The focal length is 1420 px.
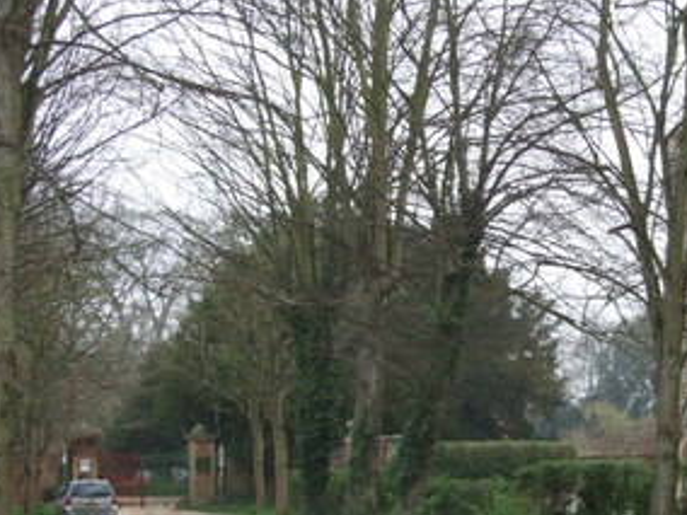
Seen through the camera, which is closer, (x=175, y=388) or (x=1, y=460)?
(x=1, y=460)

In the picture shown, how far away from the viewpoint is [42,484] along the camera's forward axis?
6082cm

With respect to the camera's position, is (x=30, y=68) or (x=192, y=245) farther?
(x=192, y=245)

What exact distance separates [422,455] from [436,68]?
394 inches

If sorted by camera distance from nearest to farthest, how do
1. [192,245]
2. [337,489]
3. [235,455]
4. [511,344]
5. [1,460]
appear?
[1,460] → [192,245] → [337,489] → [511,344] → [235,455]

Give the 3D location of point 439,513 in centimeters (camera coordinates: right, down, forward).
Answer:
(231, 622, 3426)

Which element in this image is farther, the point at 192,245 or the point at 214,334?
the point at 214,334

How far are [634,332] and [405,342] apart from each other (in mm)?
11193

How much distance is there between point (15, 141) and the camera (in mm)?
19358

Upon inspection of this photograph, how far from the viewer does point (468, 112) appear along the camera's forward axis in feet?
87.2

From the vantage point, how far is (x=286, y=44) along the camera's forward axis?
27292mm

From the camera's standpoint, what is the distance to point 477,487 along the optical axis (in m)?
34.6

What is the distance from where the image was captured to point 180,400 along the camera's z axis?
69685mm

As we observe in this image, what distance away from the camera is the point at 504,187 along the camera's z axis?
87.3ft

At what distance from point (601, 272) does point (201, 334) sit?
36896mm

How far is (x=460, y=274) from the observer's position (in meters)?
31.7

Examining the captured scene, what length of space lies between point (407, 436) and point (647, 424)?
37.5 metres

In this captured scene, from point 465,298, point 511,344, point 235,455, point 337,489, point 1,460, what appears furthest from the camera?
point 235,455

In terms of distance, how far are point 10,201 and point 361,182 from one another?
39.0 ft

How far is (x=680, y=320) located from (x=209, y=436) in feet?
168

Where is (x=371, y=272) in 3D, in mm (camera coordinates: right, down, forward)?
(629, 327, 31950)

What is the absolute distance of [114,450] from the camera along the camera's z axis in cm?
7513

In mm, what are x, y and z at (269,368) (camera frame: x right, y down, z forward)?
(-2652, 4039, 51954)
